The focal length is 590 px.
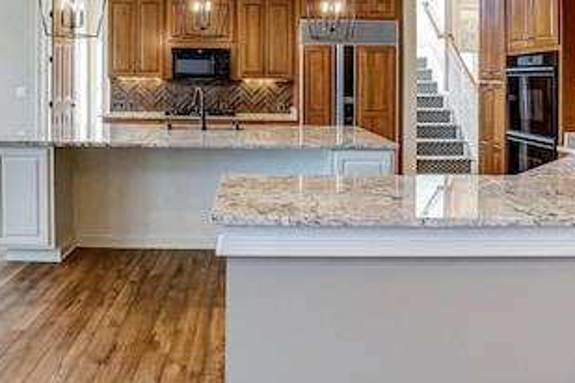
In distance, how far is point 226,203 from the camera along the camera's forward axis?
6.56 feet

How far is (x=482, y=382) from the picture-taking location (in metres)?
2.05

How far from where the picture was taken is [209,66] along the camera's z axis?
7.25m

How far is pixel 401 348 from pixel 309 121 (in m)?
4.97

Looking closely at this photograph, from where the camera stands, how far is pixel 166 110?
771 cm

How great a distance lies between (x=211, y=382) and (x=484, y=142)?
3.36m

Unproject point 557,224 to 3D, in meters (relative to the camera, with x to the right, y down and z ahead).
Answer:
(0.85, 0.09, 1.94)

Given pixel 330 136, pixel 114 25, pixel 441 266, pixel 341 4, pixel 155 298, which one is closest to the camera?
pixel 441 266

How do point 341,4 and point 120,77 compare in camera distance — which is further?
point 120,77

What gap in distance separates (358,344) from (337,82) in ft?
16.6

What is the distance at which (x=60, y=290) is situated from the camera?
144 inches

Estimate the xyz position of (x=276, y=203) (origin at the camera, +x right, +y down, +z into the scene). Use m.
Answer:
(-0.04, 0.03, 2.01)

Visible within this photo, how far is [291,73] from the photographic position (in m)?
7.36

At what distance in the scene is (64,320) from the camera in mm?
3219

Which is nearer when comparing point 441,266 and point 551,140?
point 441,266

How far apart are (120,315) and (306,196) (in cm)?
167

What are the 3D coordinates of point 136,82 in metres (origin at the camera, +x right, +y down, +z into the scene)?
(-2.00, -1.45, 7.59)

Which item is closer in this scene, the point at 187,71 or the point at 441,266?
the point at 441,266

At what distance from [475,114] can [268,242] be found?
22.0 feet

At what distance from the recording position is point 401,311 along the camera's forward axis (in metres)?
2.00

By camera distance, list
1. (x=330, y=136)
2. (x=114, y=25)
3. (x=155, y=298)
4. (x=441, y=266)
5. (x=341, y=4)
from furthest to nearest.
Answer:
(x=114, y=25)
(x=341, y=4)
(x=330, y=136)
(x=155, y=298)
(x=441, y=266)

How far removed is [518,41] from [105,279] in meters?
3.30

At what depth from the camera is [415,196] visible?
217 cm
